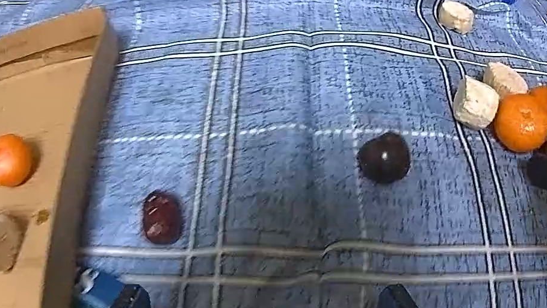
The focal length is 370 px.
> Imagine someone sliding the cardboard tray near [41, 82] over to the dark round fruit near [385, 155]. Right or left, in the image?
Right.
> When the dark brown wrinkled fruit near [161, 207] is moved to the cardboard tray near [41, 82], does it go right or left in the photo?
Left.
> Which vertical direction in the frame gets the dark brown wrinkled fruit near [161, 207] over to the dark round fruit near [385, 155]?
Up.
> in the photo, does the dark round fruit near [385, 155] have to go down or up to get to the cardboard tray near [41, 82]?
Up.
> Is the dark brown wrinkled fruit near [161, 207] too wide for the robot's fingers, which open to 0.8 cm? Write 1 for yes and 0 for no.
1
